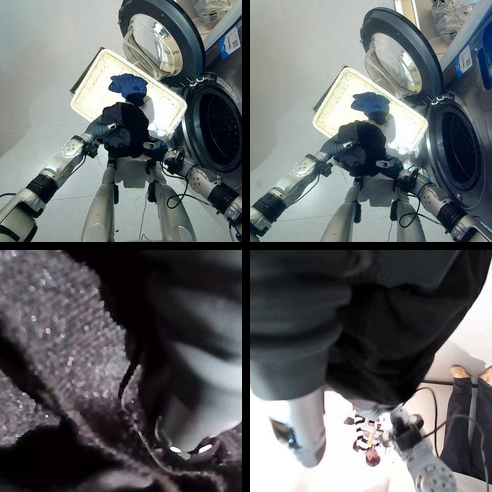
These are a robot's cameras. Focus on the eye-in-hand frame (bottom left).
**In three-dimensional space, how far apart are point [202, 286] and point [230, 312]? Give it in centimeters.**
1 cm

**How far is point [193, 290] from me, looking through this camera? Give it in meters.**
0.08 m

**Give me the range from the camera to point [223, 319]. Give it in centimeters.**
8 cm

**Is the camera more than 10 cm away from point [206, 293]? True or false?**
false

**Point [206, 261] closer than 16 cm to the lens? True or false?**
true

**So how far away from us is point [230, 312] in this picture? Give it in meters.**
0.07 m

